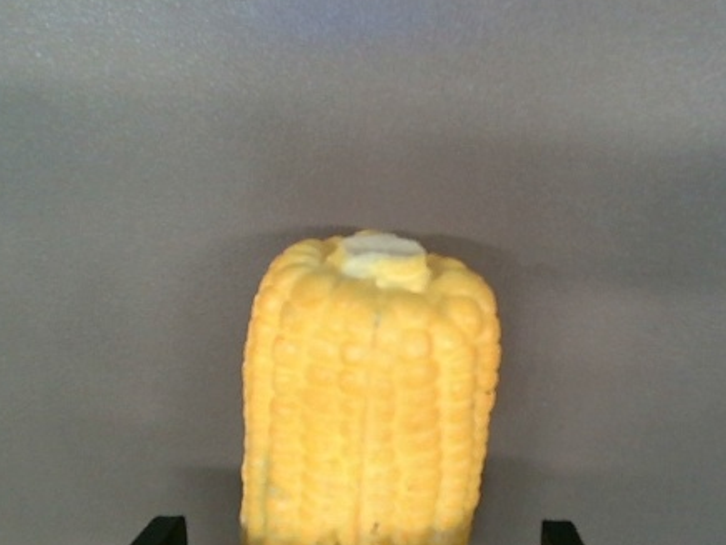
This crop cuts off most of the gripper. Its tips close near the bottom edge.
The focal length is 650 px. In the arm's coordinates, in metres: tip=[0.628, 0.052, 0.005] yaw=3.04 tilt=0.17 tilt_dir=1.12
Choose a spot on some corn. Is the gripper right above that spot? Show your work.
Corn: at (372, 344)
Spot straight below the gripper: (369, 538)
Offset right in the picture ≈ 0.006 m
Offset up in the picture ≈ 0.065 m
Picture right, in the arm's axes = (cos(yaw), sin(yaw)) = (cos(3.04), sin(3.04)) = (-0.995, 0.101)
Picture up, in the arm's axes = (-sin(yaw), cos(yaw)) = (-0.101, -0.995)
Move = offset right × picture right + offset up × picture up = 0.006 × (-0.995, 0.101) + 0.065 × (-0.101, -0.995) = (-0.013, -0.064) m
Target = tip + move = (0.628, 0.052) + (-0.013, -0.064) = (0.615, -0.012) m
Distance to move = √((-0.013)² + (-0.064)²) = 0.065 m
Lined up (within 0.02 m)? 0.065 ≥ 0.02, so no
